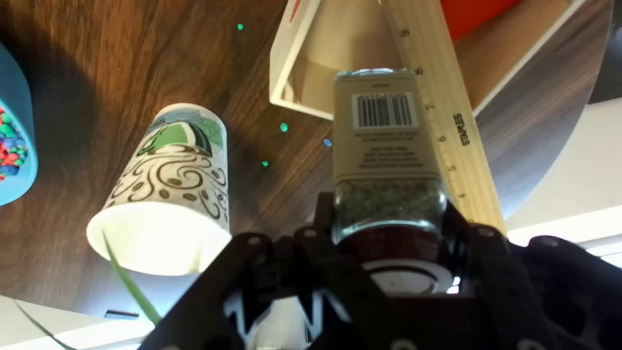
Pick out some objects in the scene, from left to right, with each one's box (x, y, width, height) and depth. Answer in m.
blue cup: [0, 44, 38, 162]; 0.222 m
colorful pebble: [0, 107, 28, 74]; 0.250 m
paper coffee cup: [87, 104, 144, 171]; 0.209 m
green leaf: [102, 231, 59, 94]; 0.216 m
white wooden box: [269, 0, 317, 120]; 0.251 m
wooden ruler: [381, 0, 124, 234]; 0.206 m

